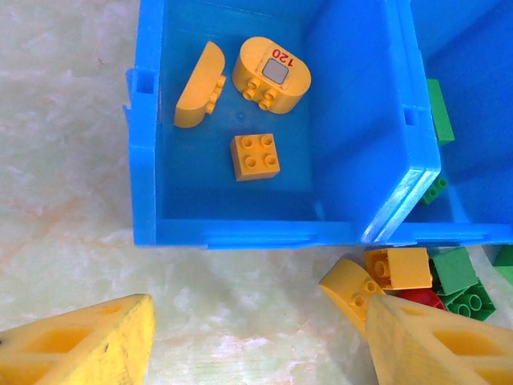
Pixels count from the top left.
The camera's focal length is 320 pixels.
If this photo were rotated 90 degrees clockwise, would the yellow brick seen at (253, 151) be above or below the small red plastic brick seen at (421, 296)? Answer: above
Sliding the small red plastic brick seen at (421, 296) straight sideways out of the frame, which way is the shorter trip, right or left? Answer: right
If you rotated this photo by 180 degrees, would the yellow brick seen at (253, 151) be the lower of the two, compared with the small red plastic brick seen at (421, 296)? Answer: yes
